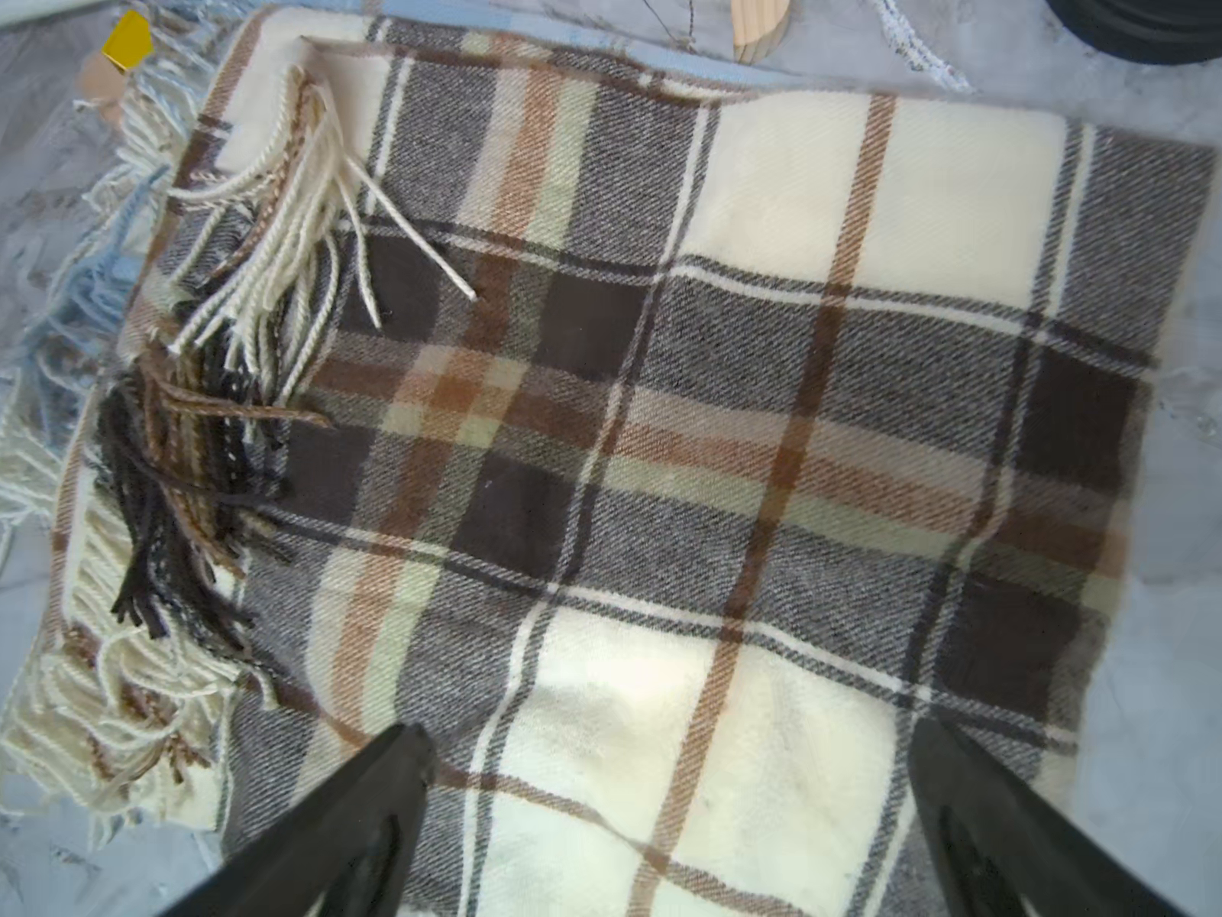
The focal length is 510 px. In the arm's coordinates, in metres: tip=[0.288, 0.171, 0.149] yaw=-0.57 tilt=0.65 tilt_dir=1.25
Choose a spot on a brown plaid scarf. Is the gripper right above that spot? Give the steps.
Brown plaid scarf: pixel (702, 504)
Spot straight below the gripper: (725, 643)
Error right in the picture: about -0.008 m
Error up in the picture: about 0.050 m
Picture right, in the arm's axes = (cos(yaw), sin(yaw)) = (cos(-0.57), sin(-0.57)) = (0.842, -0.540)
Picture up, in the arm's axes = (-sin(yaw), cos(yaw)) = (0.540, 0.842)
Move = error right * picture right + error up * picture up = -0.008 * (0.842, -0.540) + 0.050 * (0.540, 0.842) = (0.020, 0.046) m
Goal = tip + move = (0.288, 0.171) + (0.020, 0.046) = (0.308, 0.217) m
Distance to move = sqrt(0.020^2 + 0.046^2) = 0.050 m
Lined up (within 0.02 m)? 0.050 >= 0.02, so no
